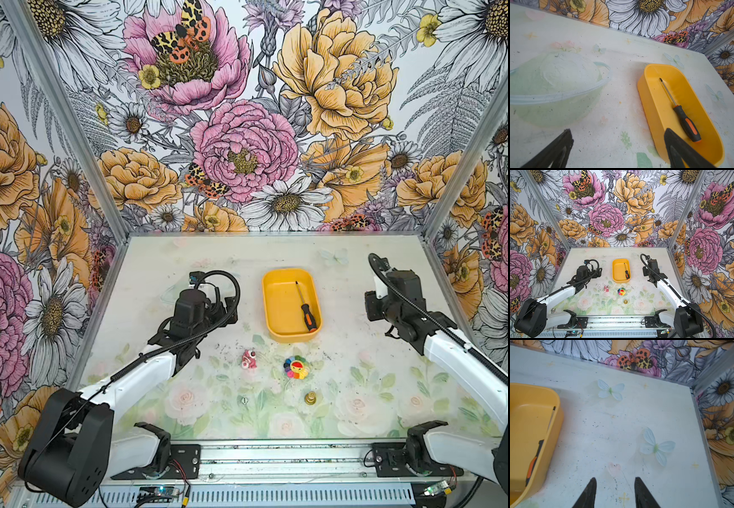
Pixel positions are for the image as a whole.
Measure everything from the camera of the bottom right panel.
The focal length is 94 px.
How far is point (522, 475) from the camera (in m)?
0.217
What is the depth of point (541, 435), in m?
0.256
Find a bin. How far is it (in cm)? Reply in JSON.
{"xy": [512, 427], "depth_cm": 25.2}
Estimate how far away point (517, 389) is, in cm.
24.1
